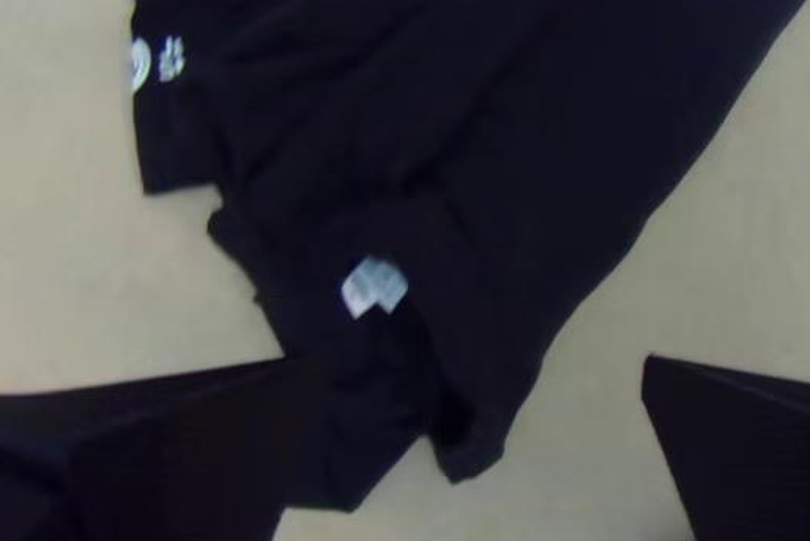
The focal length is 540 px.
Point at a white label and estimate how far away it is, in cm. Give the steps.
Position in the image: (372, 286)
Opposite edges: (352, 268), (393, 310)
Apparent size = sqrt((393 - 352)^2 + (310 - 268)^2) = 59 px
True size ≈ 2.5 cm
Depth = focal length * true size / apparent size = 540 * 2.5 / 59 = 22.9 cm
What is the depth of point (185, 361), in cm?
22.7
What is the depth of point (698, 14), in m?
0.251
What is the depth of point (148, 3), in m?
0.211
